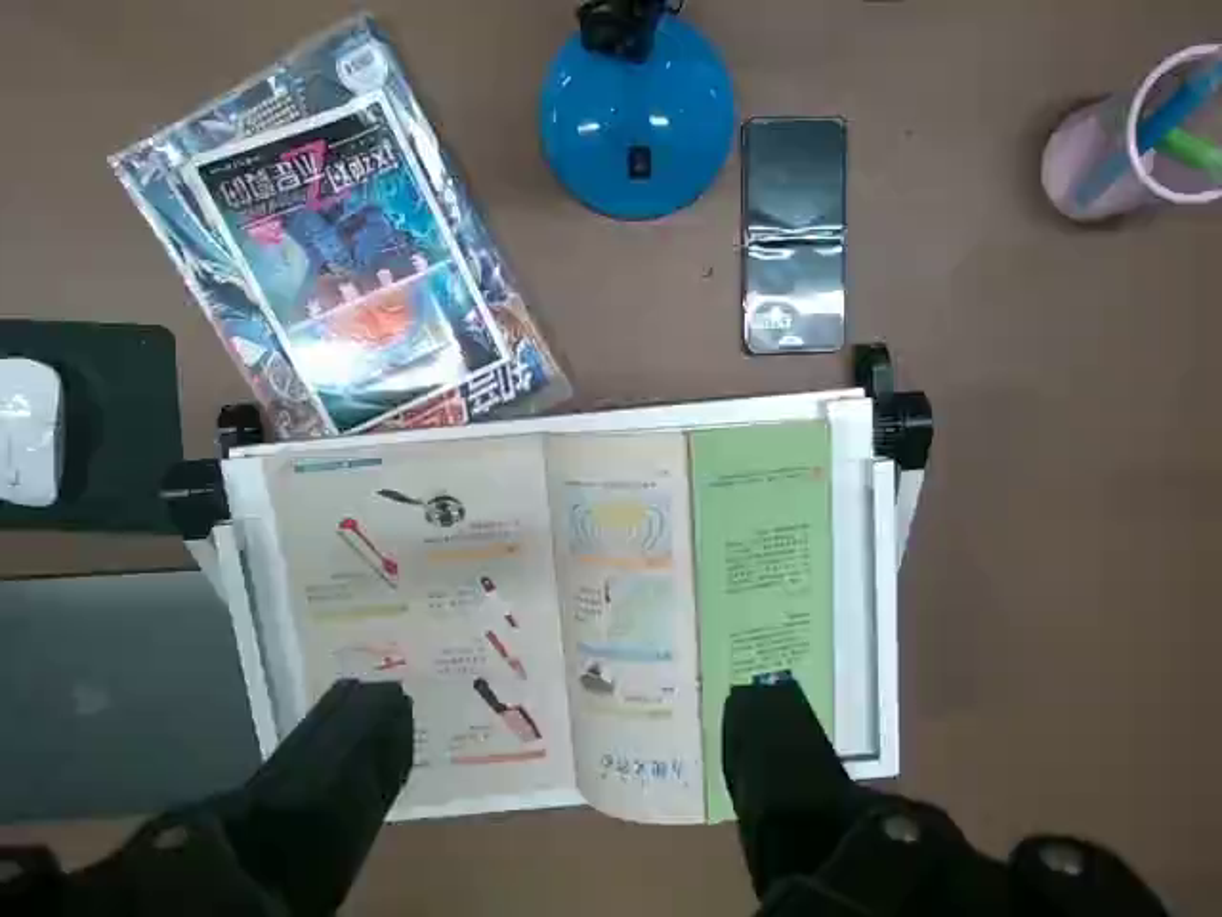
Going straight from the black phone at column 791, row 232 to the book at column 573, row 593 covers 31 centimetres.
